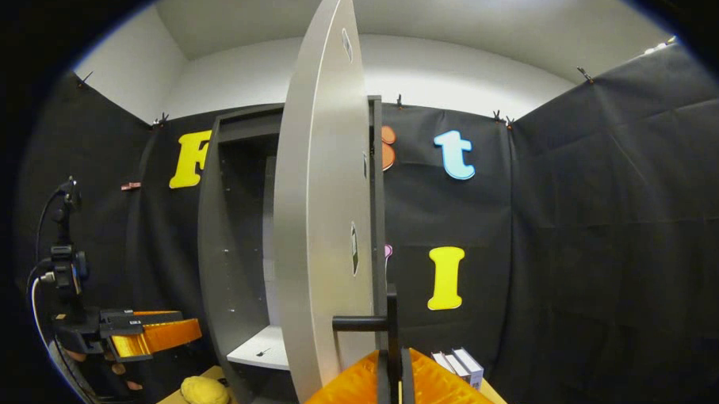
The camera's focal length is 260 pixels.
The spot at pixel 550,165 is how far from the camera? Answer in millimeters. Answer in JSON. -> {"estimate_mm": 860}
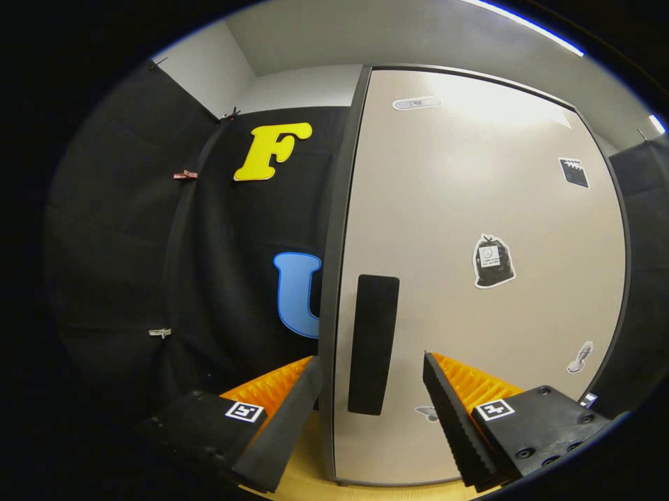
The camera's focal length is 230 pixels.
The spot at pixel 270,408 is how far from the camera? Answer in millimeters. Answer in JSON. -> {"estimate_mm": 74}
